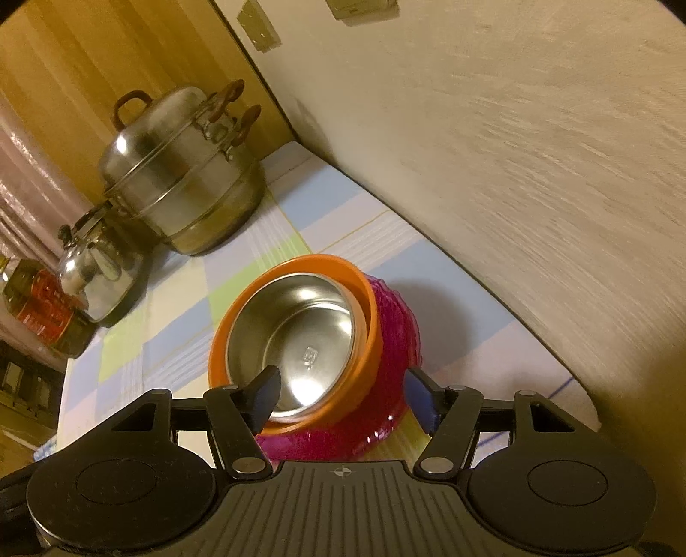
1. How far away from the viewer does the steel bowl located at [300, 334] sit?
11.1 in
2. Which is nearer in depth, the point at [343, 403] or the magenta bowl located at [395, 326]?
The point at [343, 403]
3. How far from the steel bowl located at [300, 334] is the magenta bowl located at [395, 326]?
3.4 in
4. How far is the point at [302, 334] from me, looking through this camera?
11.1 in
